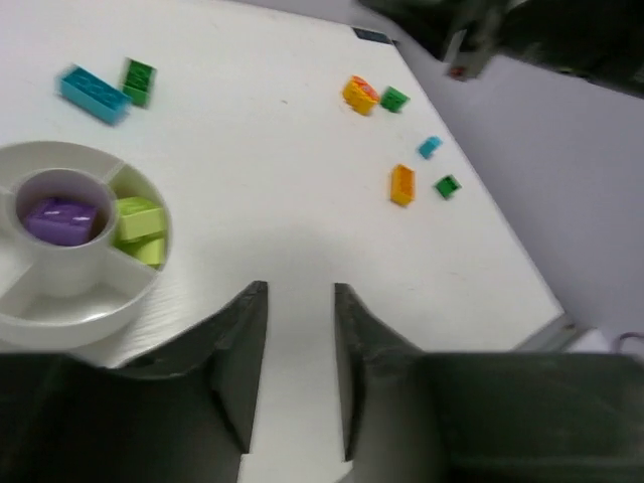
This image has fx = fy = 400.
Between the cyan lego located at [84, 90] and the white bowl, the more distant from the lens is the cyan lego.
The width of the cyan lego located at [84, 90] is 1.5 in.
